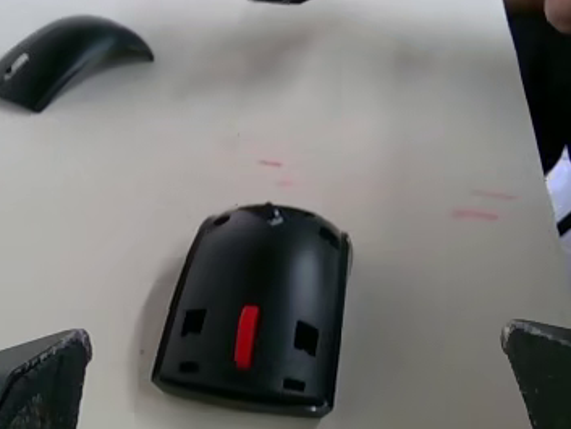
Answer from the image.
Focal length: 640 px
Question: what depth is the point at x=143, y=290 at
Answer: 24.7cm

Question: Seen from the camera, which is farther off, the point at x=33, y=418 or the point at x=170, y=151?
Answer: The point at x=170, y=151

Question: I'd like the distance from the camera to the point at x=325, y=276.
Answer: 21.8cm

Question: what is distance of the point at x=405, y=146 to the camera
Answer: 34.6cm

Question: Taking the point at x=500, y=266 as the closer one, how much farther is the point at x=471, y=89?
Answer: 13.7cm

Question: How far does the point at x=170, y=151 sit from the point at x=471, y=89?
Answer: 18.9cm

